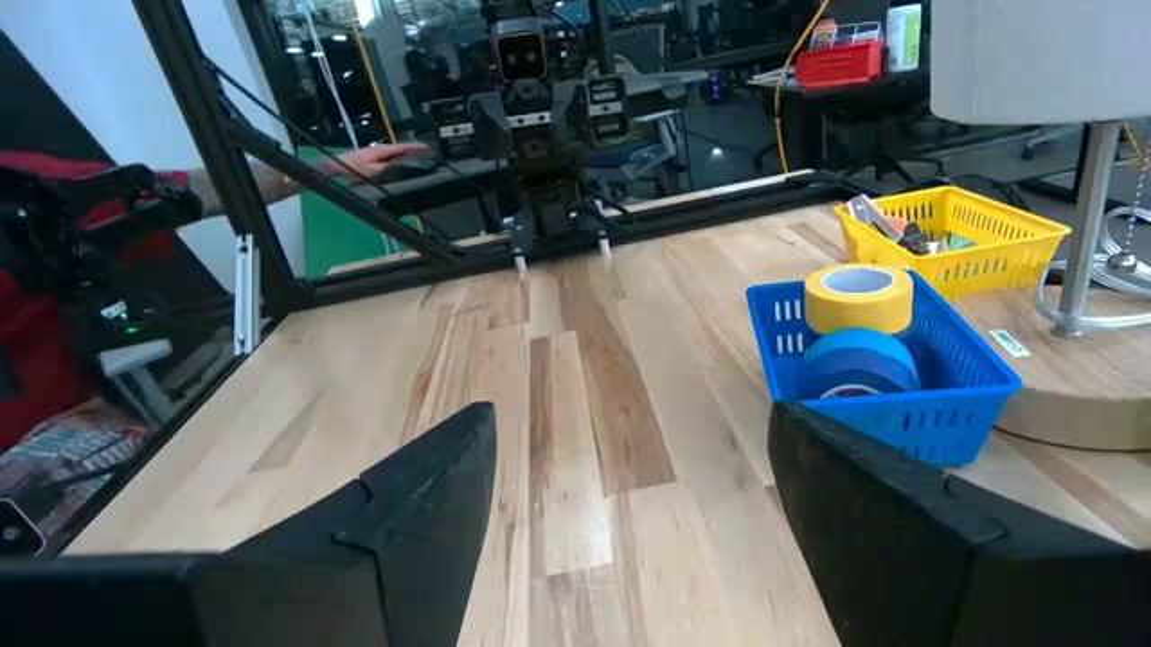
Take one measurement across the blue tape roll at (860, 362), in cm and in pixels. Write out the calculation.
Actual size ≈ 5.4 cm
Opposite edges: (806, 365), (912, 357)
Size in the image = √((912 − 806)² + (365 − 357)²) = 106 px
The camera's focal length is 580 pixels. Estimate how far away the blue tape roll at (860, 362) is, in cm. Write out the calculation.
Distance = focal length × actual size ÷ size in the image = 580 × 5.4 ÷ 106 = 29.5 cm
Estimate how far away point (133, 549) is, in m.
0.371
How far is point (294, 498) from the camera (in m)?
0.387
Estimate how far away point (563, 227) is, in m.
0.735
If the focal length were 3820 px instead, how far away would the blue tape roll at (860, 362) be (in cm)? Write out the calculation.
Distance = focal length × actual size ÷ size in the image = 3820 × 5.4 ÷ 106 = 194.6 cm
